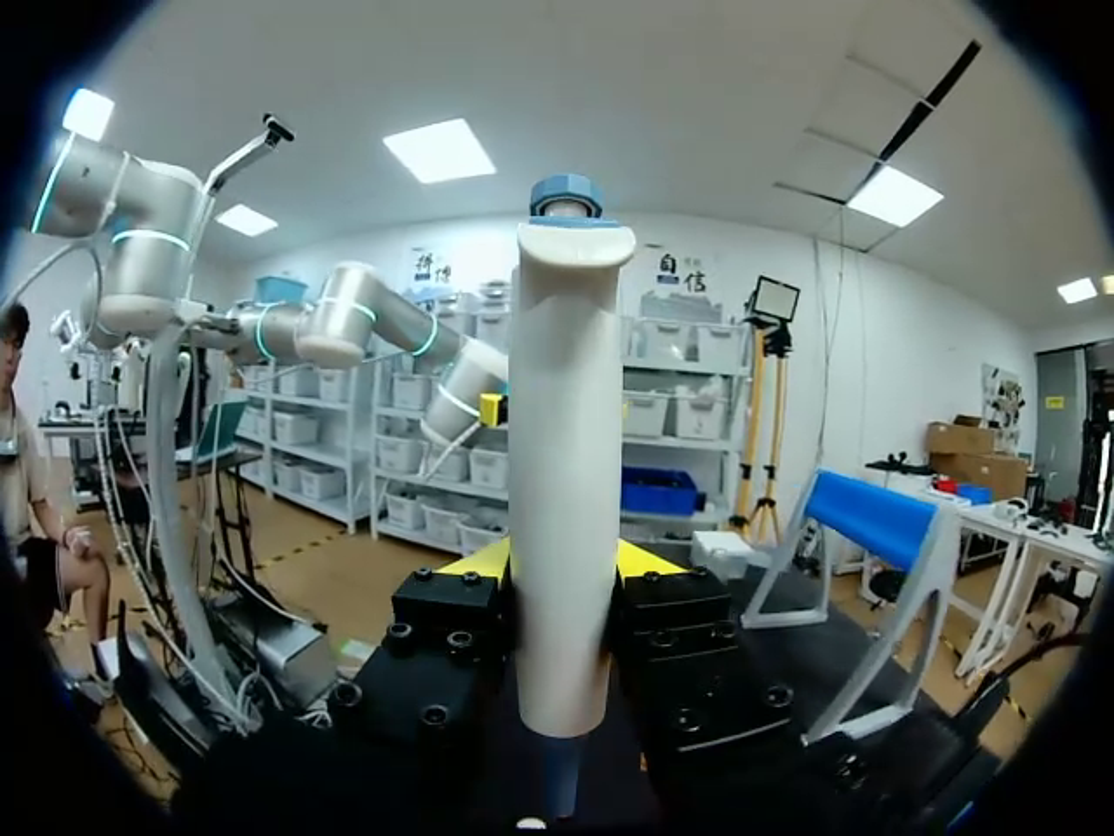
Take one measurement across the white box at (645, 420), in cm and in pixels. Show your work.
True size ≈ 23.5 cm
Edges: (644, 436), (647, 393)
Size in the image = √((647 - 644)² + (436 - 393)²) = 43 px
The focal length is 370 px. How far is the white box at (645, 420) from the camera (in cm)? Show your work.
Distance from the camera = focal length · true size / size in the image = 370 · 23.5 / 43 = 202.2 cm
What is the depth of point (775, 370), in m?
2.313
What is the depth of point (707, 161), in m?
1.753
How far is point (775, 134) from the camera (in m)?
1.336
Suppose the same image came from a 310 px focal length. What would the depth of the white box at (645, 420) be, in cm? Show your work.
Distance from the camera = focal length · true size / size in the image = 310 · 23.5 / 43 = 169.4 cm
